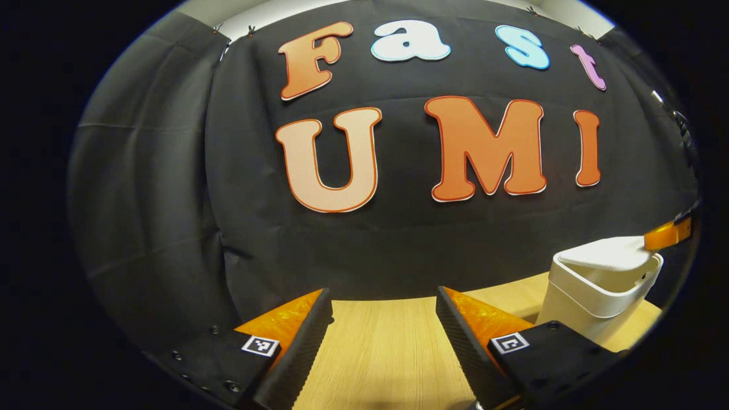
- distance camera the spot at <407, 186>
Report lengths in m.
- 0.49 meters
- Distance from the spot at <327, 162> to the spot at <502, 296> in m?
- 0.61 meters
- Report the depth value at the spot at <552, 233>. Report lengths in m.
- 0.46 meters
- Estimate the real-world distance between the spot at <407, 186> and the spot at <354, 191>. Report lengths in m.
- 0.13 meters
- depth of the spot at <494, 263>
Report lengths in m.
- 0.50 meters
